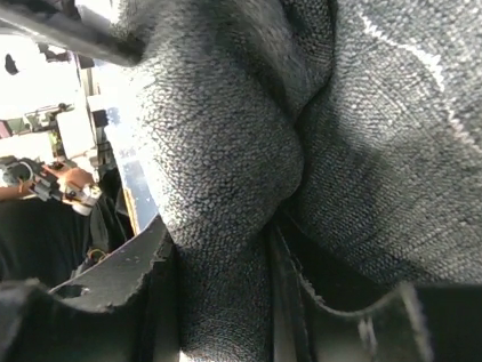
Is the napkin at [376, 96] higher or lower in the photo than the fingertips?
higher
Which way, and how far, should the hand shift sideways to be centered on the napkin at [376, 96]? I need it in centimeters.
right by 3.1 cm
